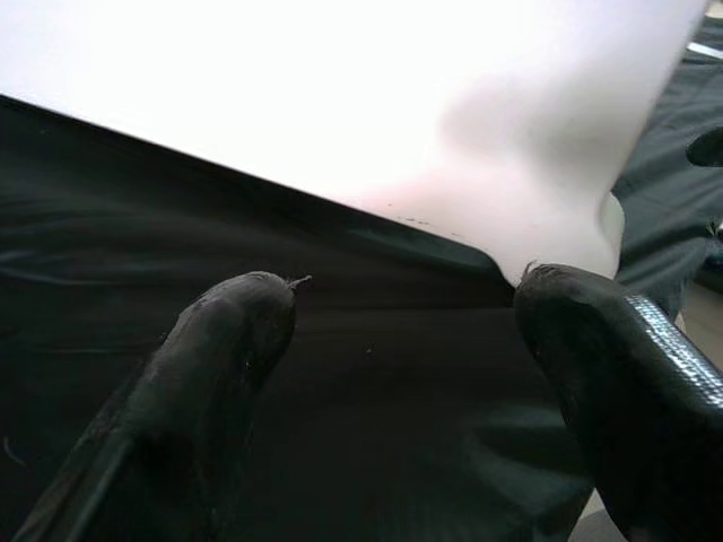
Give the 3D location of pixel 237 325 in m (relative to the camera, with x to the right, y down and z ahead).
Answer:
(-0.020, 0.009, 0.073)

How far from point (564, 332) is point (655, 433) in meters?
0.022

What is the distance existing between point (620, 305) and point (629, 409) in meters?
0.015

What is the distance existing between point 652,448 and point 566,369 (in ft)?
0.062

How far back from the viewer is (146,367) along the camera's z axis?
0.064 m

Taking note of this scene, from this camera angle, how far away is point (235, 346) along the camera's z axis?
0.070 metres

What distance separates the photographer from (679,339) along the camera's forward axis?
0.063m

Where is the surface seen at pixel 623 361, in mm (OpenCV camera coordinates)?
(37, 13, 65)

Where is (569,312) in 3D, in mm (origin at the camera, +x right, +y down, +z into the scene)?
(34, 7, 77)

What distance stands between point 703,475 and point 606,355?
0.060ft

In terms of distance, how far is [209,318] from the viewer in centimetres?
7.2

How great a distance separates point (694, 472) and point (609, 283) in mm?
30

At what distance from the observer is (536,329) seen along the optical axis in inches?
3.55

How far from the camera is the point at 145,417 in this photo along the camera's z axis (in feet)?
0.186

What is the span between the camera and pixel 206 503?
0.204ft

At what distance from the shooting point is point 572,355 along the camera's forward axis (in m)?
0.077

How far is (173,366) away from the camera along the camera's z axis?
0.063m
